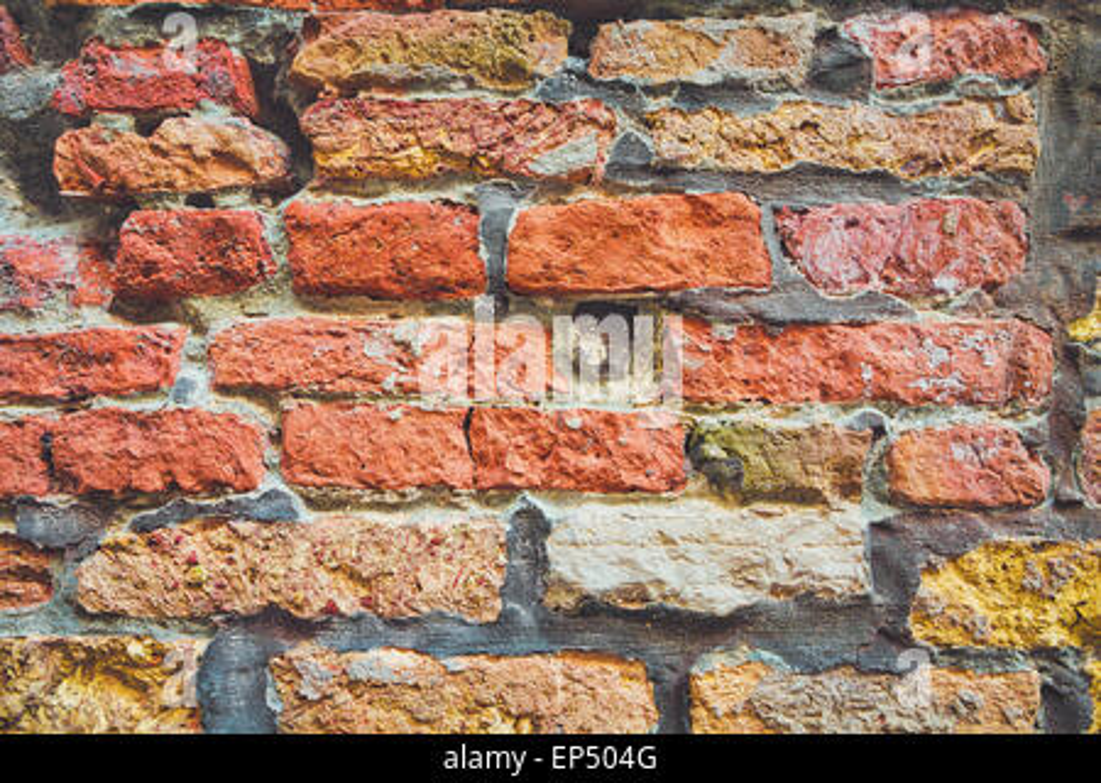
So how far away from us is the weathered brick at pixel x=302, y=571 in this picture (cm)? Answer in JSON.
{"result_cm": 43.7}
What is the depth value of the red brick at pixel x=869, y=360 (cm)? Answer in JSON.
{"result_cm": 43.7}
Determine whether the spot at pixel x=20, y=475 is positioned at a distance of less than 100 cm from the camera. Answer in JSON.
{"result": true}
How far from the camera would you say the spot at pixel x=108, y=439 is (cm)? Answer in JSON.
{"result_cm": 44.3}
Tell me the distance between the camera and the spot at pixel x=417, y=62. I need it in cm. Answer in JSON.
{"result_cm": 44.3}
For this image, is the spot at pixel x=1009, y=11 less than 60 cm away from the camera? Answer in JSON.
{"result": true}
